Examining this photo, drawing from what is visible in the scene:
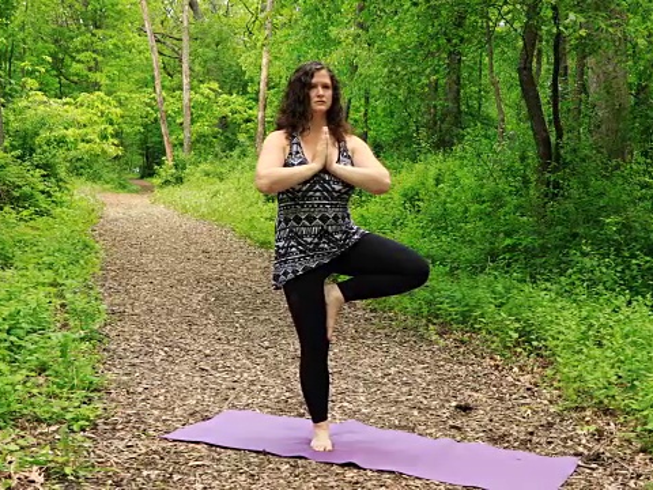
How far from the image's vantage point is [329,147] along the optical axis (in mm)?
3856

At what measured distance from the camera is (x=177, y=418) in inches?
185

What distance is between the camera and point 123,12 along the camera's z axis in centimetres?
3452

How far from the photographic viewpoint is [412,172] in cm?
1539

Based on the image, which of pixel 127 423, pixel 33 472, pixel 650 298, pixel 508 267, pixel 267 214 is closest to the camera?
pixel 33 472

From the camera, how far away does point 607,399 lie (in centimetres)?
487

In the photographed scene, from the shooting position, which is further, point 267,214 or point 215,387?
point 267,214

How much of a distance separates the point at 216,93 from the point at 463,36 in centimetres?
2619

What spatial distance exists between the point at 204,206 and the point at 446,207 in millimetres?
8788

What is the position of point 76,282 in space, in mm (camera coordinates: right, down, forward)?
(-2645, 397, 7991)

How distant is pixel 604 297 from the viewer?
23.3ft

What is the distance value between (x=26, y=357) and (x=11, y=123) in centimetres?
1344

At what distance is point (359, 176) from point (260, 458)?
159 centimetres

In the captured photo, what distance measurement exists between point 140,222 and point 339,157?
42.2ft

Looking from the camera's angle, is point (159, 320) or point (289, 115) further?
point (159, 320)

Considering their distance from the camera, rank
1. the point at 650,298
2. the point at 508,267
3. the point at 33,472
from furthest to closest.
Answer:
the point at 508,267
the point at 650,298
the point at 33,472

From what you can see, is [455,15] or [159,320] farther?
[455,15]

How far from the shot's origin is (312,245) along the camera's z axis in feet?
12.8

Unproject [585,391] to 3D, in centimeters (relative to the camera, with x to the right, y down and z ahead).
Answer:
(179, 101, 513)

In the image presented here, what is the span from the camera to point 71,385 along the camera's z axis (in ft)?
16.1

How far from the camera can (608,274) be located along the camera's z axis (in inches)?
303

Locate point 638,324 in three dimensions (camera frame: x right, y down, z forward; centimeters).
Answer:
(253, 64, 601)

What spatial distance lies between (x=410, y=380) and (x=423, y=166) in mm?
9900
